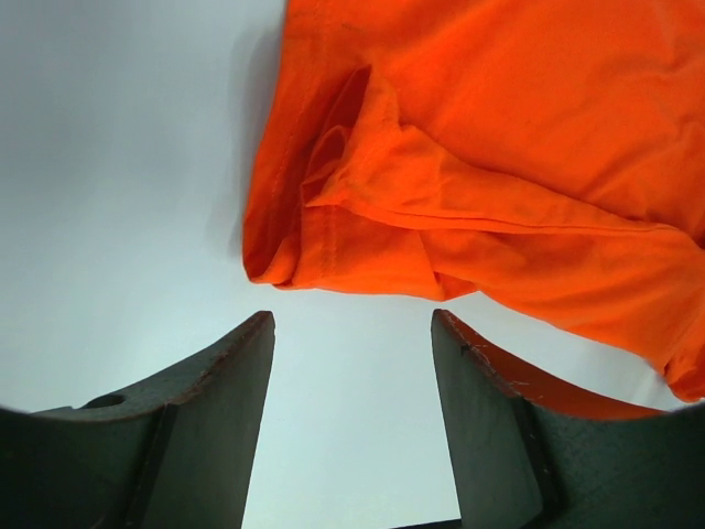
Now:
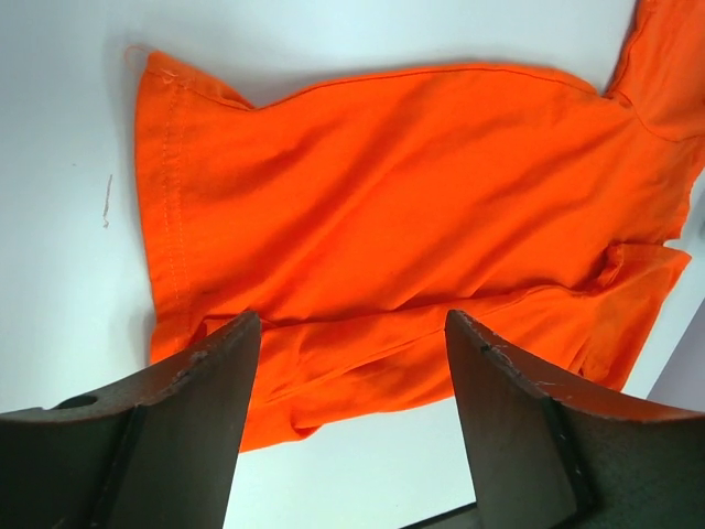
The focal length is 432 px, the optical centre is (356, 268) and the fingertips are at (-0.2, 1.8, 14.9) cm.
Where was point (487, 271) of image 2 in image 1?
[621, 176]
